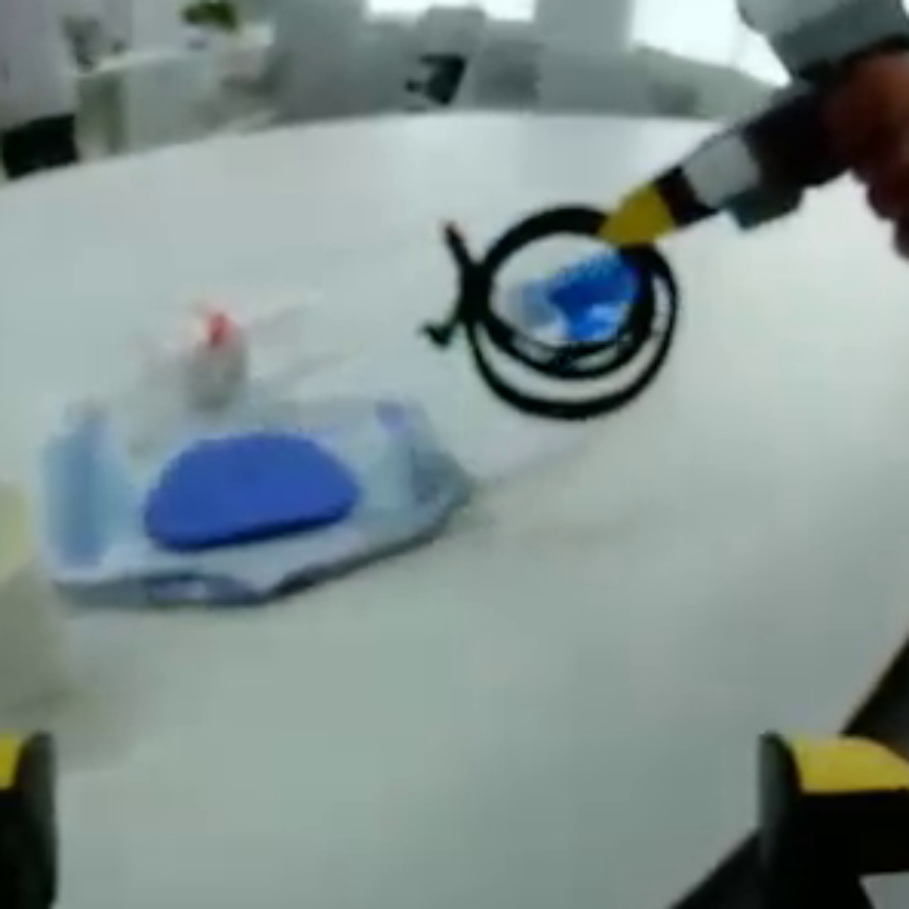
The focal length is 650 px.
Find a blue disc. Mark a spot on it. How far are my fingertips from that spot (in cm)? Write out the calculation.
Where the fingertips would meet: at (384, 723), depth: about 12.4 cm
Blue disc: at (265, 486), depth: about 32.8 cm
Ahead = object depth - fingertip depth = 32.8 - 12.4 = 20.4 cm
Right of the fingertips: about -6.4 cm
Down from the fingertips: about -4.3 cm
Distance = sqrt(ahead^2 + right^2 + down^2) = sqrt(20.4^2 + (-6.4)^2 + (-4.3)^2) = 21.8 cm
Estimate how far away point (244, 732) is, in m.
0.239
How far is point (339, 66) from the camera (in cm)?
198.0
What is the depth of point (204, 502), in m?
0.316
